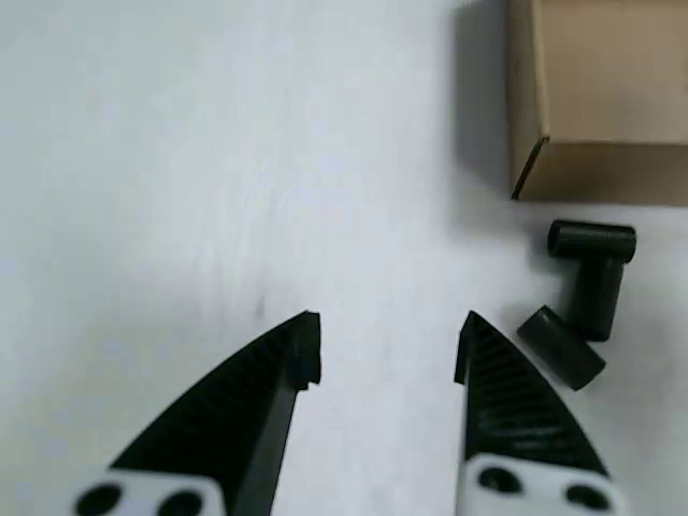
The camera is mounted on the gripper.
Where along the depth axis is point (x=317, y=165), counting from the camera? 26.8cm
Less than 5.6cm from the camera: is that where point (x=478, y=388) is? no
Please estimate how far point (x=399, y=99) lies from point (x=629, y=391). 18.9cm
